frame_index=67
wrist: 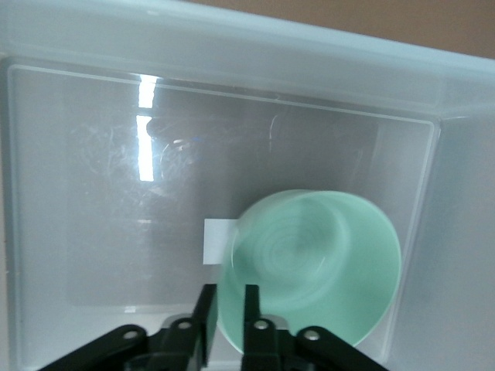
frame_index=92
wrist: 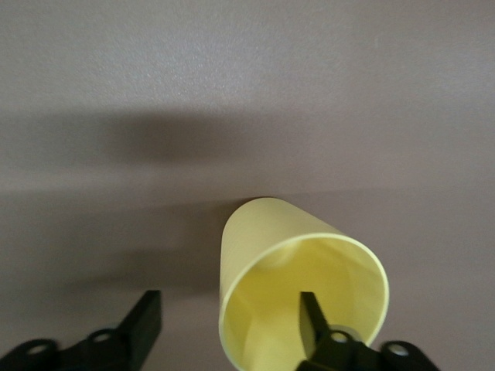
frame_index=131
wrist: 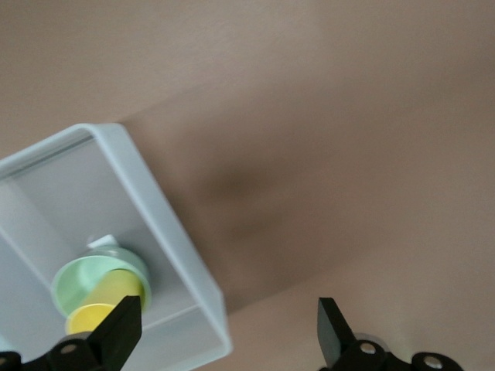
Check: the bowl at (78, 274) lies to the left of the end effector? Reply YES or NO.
YES
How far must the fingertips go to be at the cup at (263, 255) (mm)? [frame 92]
59 millimetres
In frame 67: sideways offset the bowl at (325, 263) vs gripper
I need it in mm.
right by 67 millimetres
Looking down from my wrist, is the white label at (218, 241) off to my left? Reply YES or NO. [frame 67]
YES
